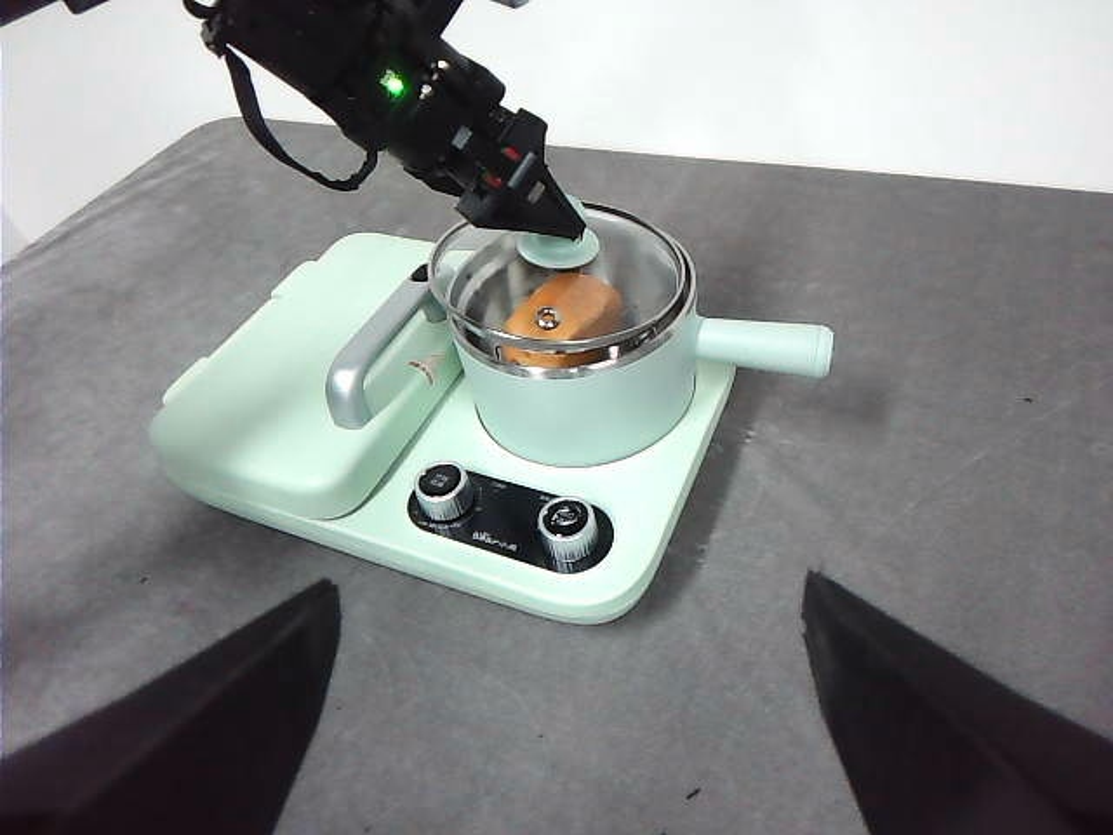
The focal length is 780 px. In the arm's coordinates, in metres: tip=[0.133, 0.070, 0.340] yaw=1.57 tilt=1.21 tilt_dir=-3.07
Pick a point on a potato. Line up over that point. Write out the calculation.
Potato: pixel (567, 313)
Where the gripper would land: below the picture
Error right in the picture ≈ -0.032 m
Error up in the picture ≈ 0.321 m
Picture right, in the arm's axes = (cos(yaw), sin(yaw)) = (cos(1.57), sin(1.57)) = (0.001, 1.000)
Picture up, in the arm's axes = (-sin(yaw), cos(yaw)) = (-1.000, 0.001)
Move = error right * picture right + error up * picture up = -0.032 * (0.001, 1.000) + 0.321 * (-1.000, 0.001) = (-0.321, -0.032) m
Goal = tip + move = (0.133, 0.070) + (-0.321, -0.032) = (-0.188, 0.038) m
Distance to move = sqrt((-0.321)^2 + (-0.032)^2) = 0.323 m
Lined up to begin with (within 0.02 m)? 0.323 >= 0.02, so no
